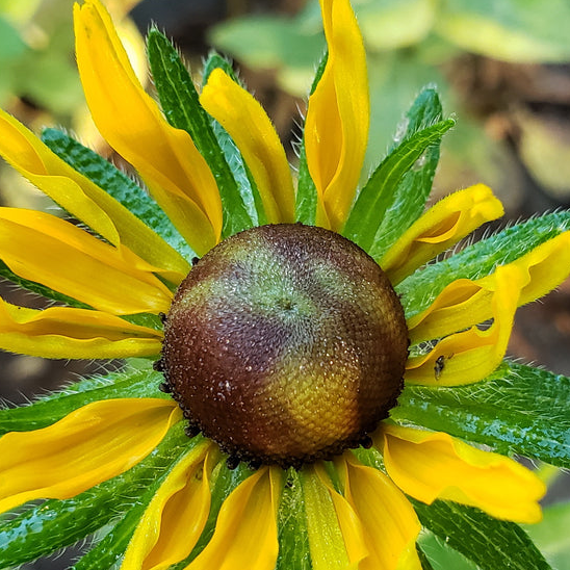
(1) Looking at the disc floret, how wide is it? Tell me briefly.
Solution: Just about 1.8cm.
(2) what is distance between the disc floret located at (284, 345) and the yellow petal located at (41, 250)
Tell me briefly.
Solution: About 1.9cm apart.
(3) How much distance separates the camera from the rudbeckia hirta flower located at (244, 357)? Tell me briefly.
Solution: I'd say 10.5cm.
